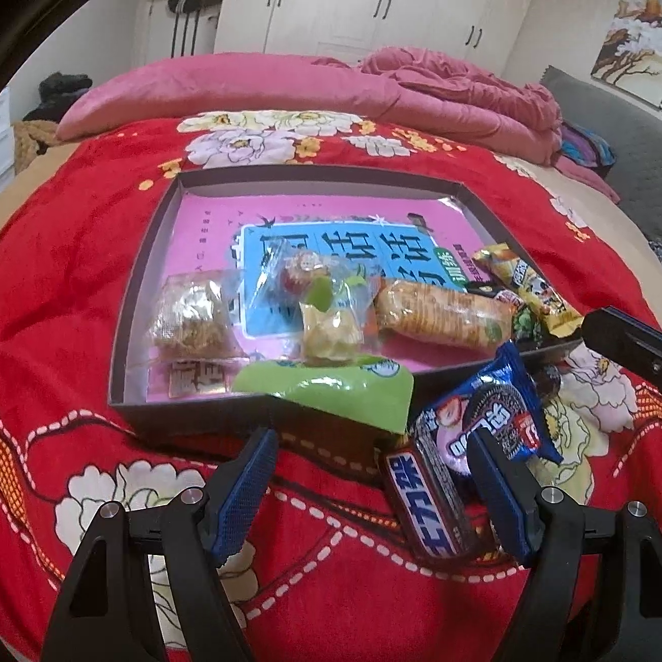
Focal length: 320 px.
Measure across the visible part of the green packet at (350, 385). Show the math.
Physical size ≈ 7.2 cm
Endpoints: (259, 361), (410, 401)
Size in pixels = √((410 − 259)² + (401 − 361)²) = 156 px
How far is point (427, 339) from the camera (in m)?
0.181
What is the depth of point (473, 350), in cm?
18.3
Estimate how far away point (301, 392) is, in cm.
12.5
